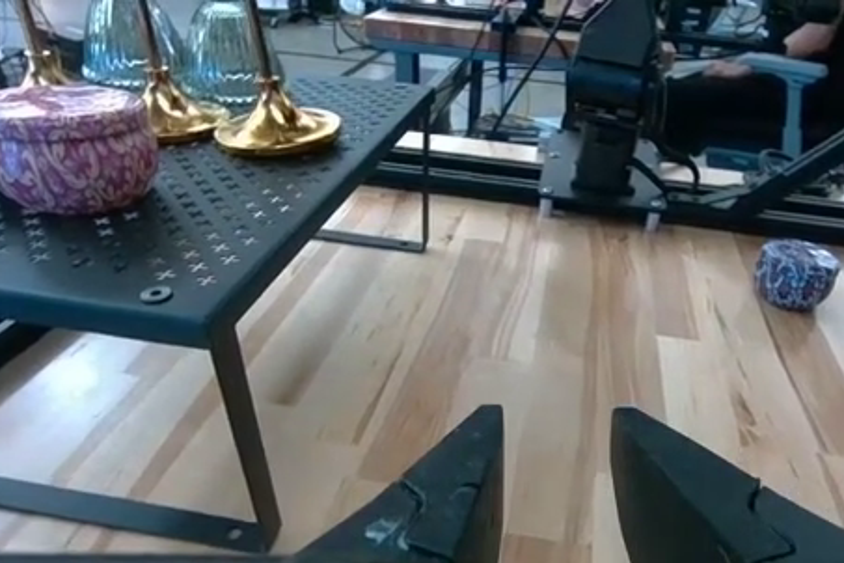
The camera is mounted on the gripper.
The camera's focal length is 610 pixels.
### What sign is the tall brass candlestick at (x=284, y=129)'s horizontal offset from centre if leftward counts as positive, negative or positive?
Positive.

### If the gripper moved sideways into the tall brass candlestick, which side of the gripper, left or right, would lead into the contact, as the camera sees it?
Left.

